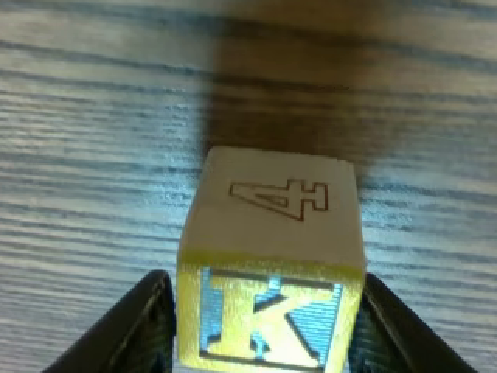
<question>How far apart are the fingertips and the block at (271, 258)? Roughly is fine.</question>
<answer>2 centimeters</answer>
